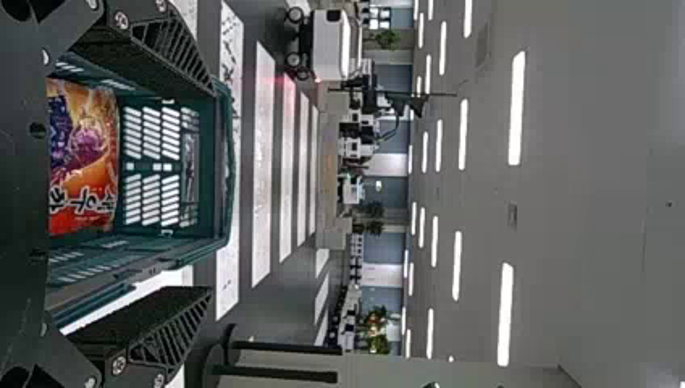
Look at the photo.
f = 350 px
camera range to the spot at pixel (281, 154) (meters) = 4.1
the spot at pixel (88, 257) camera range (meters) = 0.3
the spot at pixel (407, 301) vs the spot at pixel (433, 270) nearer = spot at pixel (433, 270)
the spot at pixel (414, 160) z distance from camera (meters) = 13.3
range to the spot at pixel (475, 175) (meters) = 5.5
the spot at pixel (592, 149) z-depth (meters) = 2.6
